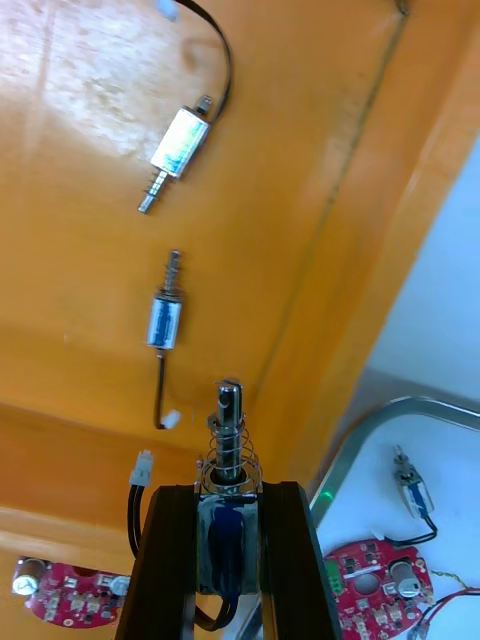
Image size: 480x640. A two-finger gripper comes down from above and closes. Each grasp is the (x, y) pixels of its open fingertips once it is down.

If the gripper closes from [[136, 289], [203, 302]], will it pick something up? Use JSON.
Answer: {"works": true}

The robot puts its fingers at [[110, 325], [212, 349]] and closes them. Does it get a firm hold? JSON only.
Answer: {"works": true}

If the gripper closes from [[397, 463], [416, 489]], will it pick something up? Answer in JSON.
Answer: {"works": false, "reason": "finger_hits_object"}

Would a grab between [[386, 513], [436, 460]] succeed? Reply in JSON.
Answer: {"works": true}

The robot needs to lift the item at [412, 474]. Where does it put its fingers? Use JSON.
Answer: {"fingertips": [[382, 493], [436, 473]]}

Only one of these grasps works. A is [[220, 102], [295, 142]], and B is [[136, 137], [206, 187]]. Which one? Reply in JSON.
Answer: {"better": "B", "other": "misses"}

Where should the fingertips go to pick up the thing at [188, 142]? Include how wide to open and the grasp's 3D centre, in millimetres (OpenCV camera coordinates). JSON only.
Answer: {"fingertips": [[142, 134], [206, 179]], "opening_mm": 37, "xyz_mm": [-27, -75, 191]}

